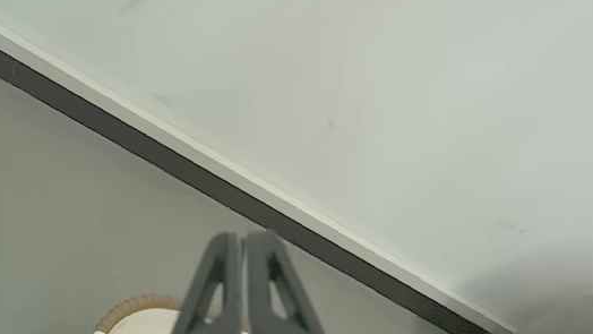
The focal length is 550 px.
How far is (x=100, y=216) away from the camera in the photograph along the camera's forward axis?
654 mm

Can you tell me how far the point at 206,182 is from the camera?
2.539 feet

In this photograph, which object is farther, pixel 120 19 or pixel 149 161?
pixel 149 161

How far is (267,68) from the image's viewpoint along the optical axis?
2.208 ft

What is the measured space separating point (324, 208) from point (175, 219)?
0.210 meters

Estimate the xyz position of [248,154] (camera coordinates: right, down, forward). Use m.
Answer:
(-0.066, -0.016, 0.748)

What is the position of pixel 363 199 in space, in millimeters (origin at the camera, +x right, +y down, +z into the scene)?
(91, 46, 774)

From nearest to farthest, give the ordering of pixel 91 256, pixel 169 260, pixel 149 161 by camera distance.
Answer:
1. pixel 91 256
2. pixel 169 260
3. pixel 149 161

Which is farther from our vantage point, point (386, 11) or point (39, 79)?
point (39, 79)

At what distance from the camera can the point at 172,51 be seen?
0.668 meters

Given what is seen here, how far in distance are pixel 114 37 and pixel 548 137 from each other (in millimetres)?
534

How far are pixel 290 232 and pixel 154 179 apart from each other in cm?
21.1

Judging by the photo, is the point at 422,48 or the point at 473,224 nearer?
the point at 422,48

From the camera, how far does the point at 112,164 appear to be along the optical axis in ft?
2.361

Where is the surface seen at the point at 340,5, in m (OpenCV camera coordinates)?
(0.046, -0.175, 0.621)

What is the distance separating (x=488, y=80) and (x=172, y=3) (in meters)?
0.370

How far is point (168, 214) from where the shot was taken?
2.368 ft

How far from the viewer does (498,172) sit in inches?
28.74

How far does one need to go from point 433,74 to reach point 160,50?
32.3 centimetres

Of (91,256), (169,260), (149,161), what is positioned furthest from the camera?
(149,161)

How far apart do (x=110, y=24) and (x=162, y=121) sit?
14.0 cm

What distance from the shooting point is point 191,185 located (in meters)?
0.778

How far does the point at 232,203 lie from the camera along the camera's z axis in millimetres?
791
